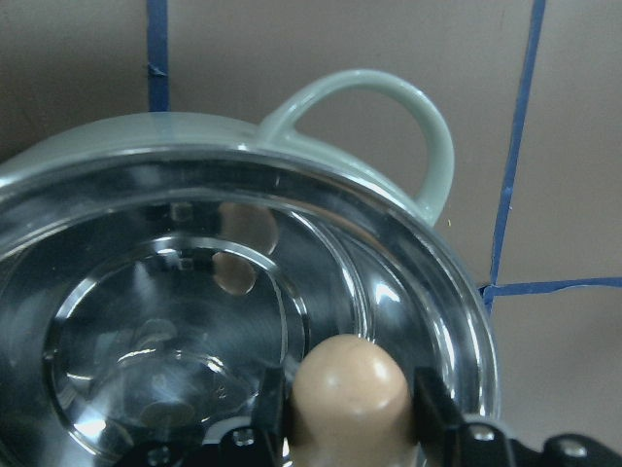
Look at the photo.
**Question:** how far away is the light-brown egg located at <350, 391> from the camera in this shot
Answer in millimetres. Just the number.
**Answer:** 135

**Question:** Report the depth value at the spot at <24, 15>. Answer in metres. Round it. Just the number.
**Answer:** 0.21

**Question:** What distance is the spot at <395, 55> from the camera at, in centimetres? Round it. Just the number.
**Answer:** 27

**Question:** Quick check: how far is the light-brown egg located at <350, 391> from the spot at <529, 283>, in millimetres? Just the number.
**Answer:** 270

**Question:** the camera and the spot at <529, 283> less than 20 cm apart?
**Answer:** no

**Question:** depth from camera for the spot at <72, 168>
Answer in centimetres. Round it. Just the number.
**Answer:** 11

